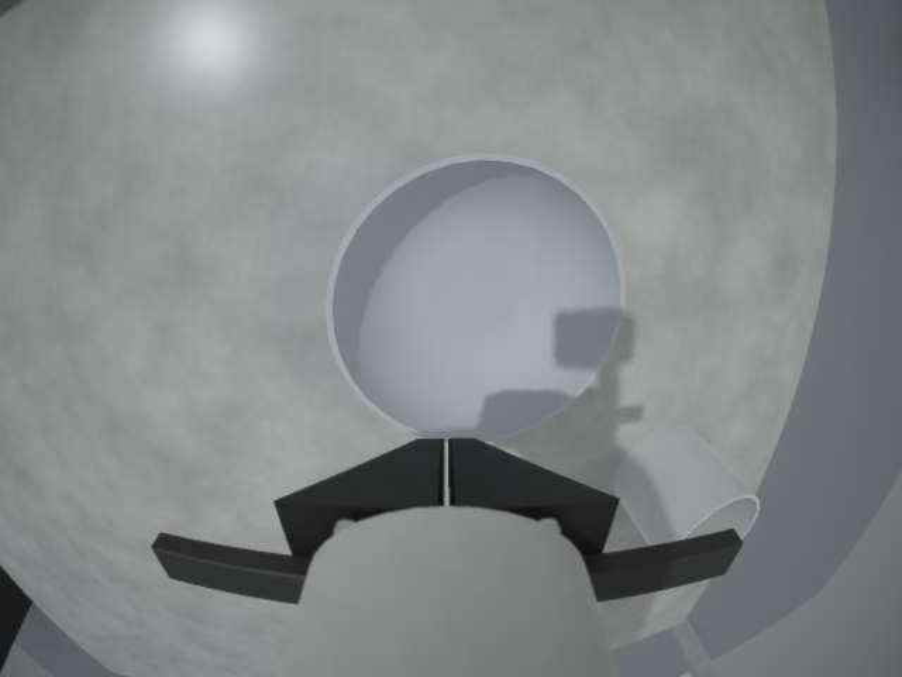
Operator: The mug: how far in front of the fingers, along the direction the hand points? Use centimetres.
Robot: about 9.7 centimeters
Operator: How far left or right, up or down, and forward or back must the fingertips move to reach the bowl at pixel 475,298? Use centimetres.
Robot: right by 1.7 centimeters, up by 1.1 centimeters, forward by 13.0 centimeters
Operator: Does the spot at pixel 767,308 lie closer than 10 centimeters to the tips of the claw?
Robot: nope
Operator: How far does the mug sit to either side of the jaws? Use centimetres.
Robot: right by 16.6 centimeters
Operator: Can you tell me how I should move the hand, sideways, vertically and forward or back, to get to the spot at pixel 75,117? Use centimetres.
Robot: left by 22.0 centimeters, up by 14.1 centimeters, forward by 9.6 centimeters
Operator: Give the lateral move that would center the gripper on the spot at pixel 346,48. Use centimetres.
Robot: left by 5.0 centimeters
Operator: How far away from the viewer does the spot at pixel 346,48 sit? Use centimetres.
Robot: about 17.5 centimeters
